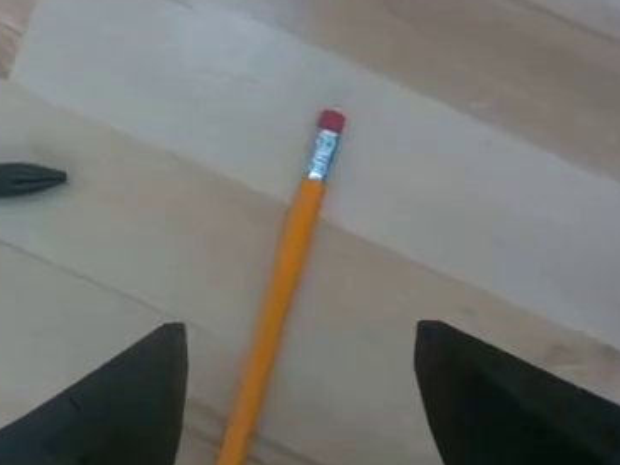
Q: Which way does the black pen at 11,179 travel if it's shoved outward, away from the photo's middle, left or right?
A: left
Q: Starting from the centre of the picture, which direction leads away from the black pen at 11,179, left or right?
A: right
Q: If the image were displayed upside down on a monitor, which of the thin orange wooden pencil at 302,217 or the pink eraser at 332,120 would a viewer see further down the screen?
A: the pink eraser
